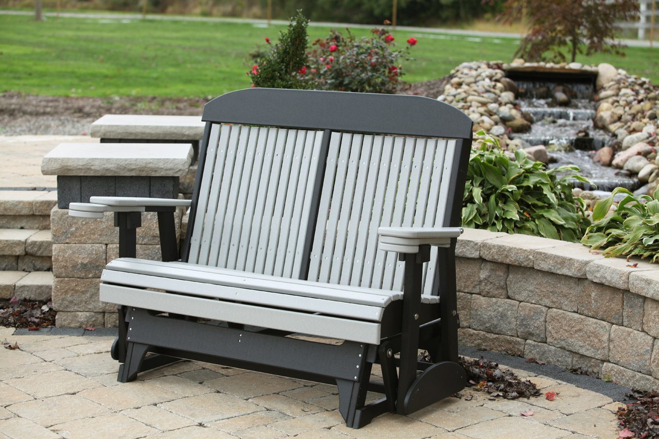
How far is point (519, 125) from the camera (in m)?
10.055
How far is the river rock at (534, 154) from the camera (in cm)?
857.8
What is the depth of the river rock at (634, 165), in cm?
842.2
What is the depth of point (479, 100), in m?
10.320
